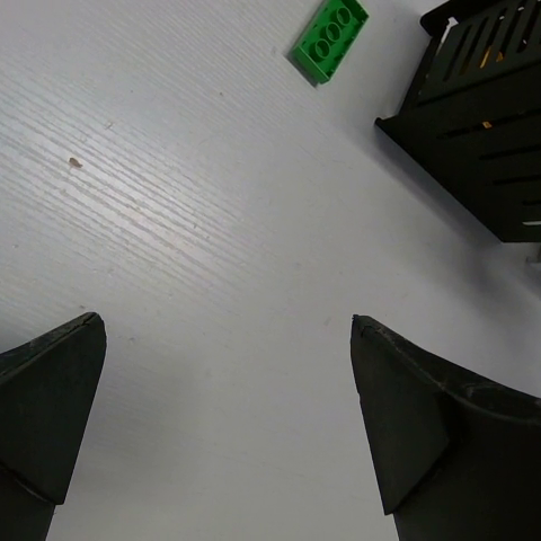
If the image gets a direction arrow showing which way the gripper must move to reach the green lego brick at (329, 36), does it point left or right? Answer in JSON.
=> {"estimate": "right"}
If you had to point to where the black container at (504, 117) isn't, would you point right or left of centre? Answer in JSON.
=> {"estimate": "left"}
